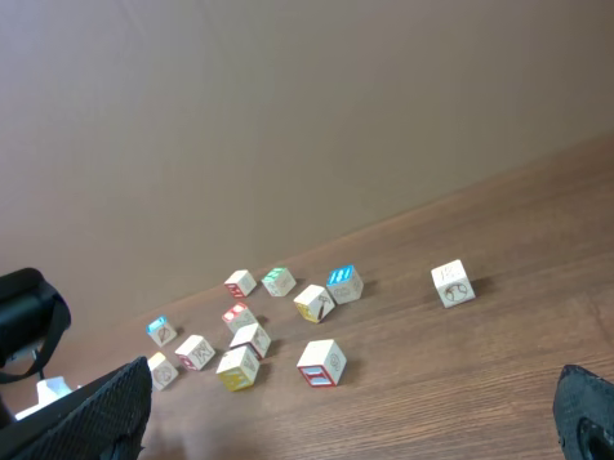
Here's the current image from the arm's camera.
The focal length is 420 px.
[request] Holding the gripper still, which way must the yellow-faced cube seen at (237, 367) be shifted, left or right as the camera sees it, to end up at the gripper?
[reply] Right.
[request] Which is safer from a crop that removes the bottom part of the photo, the yellow-faced cube seen at (237, 367) or the blue-faced cube seen at (345, 284)?
[reply] The blue-faced cube.
[request] Sweeping across the image from its left edge, which of the yellow-faced cube seen at (237, 367) or the blue-faced cube seen at (345, 284) would the gripper draw level with first?
[reply] The yellow-faced cube.
[request] Once the picture is rotated 180 degrees, which would have the larger top-origin y pixel value, the yellow-faced cube seen at (237, 367) or the blue-faced cube seen at (345, 284)?
[reply] The blue-faced cube.
